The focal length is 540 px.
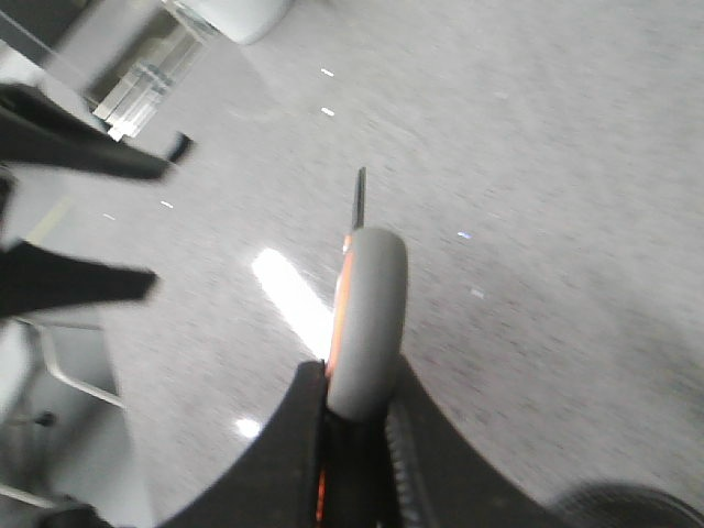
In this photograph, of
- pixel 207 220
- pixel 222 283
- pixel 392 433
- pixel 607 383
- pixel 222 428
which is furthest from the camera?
pixel 207 220

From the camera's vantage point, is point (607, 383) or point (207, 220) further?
point (207, 220)

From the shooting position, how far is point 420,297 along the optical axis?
0.438 metres

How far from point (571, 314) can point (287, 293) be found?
27.4 cm

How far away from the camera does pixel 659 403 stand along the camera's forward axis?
0.306 meters

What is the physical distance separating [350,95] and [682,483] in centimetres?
51.4

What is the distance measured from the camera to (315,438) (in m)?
0.084

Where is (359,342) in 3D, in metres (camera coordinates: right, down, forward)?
(0.000, 0.014, 0.087)

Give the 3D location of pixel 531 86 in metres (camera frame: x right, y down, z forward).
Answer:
(0.157, -0.149, 0.485)

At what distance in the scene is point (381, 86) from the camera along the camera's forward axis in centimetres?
62.3

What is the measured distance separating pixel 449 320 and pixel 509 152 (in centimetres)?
15.8

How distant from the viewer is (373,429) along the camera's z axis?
94 mm

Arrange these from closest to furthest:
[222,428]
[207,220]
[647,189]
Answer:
[647,189] < [222,428] < [207,220]

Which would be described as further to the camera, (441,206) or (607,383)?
(441,206)

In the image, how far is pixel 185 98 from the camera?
96.8 cm

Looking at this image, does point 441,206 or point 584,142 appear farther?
point 441,206

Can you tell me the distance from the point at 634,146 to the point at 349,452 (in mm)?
382

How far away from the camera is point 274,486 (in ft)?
0.228

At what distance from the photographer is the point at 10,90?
195 mm

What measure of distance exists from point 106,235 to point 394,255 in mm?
870

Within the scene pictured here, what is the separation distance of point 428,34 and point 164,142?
20.05 inches

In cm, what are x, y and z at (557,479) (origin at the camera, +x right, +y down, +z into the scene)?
(11.7, 13.2, 31.6)

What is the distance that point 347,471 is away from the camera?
9.2 cm
